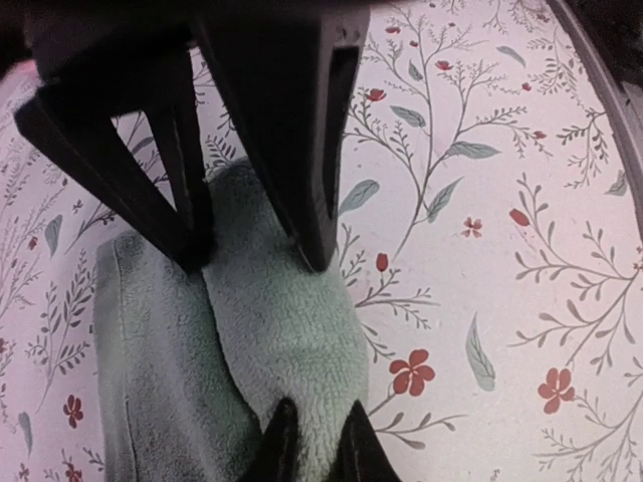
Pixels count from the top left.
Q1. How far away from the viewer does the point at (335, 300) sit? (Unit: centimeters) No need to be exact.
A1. 10 centimeters

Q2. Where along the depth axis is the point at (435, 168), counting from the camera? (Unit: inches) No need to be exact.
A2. 6 inches

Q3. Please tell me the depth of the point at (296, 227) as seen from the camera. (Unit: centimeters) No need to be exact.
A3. 8 centimeters

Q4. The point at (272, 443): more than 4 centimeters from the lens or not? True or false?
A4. true

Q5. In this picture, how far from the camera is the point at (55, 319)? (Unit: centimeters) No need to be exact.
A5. 16 centimeters

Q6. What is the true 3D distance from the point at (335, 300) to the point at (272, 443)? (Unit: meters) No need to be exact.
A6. 0.04 meters

